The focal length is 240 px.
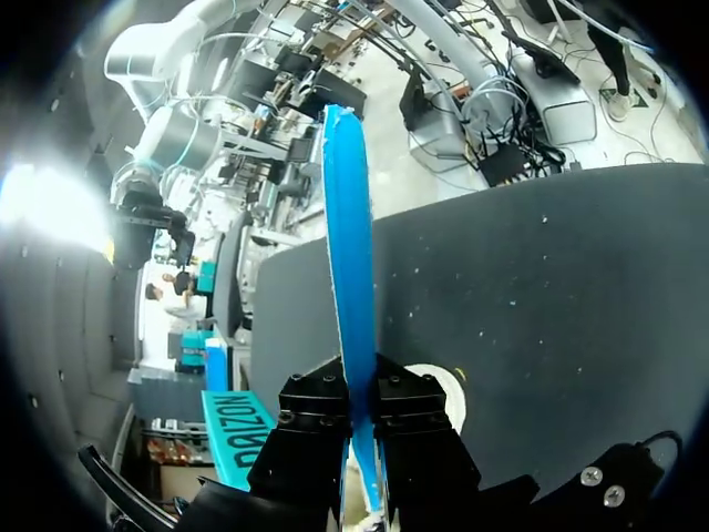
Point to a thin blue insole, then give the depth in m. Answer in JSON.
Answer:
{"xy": [349, 245], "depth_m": 0.063}

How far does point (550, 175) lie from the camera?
128 mm

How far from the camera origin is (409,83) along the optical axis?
0.672 meters

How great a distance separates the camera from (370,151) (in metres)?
1.578

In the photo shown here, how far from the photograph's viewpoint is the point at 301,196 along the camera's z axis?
2.202m

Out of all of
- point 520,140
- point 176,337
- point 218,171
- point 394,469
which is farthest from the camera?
point 218,171

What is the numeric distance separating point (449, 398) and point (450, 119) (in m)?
0.921

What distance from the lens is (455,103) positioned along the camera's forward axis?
64.0cm

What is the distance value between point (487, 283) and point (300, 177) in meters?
2.279

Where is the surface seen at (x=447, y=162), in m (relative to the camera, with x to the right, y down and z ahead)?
(0.367, -0.469, 0.876)

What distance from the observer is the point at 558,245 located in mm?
122

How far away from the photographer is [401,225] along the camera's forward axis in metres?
0.246

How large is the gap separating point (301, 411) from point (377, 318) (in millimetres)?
182

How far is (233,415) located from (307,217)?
1.864 meters

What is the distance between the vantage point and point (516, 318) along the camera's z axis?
14.1cm

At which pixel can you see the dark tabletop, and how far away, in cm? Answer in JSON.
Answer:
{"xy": [554, 288], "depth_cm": 12.1}

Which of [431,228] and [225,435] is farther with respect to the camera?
[225,435]

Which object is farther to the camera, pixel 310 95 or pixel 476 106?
pixel 310 95

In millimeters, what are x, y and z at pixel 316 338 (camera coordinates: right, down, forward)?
(-67, 99, 337)
